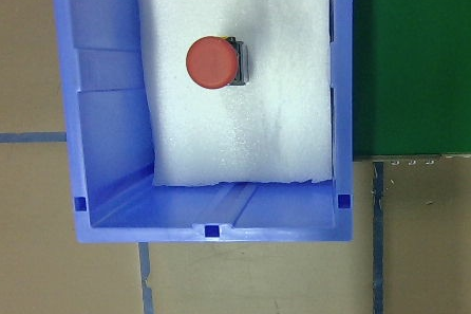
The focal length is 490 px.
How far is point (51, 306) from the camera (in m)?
0.52
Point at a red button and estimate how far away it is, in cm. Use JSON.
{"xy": [212, 56], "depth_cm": 35.7}
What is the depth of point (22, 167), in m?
0.49
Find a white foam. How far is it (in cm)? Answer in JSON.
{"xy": [262, 130], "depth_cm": 44.4}
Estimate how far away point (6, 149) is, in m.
0.49
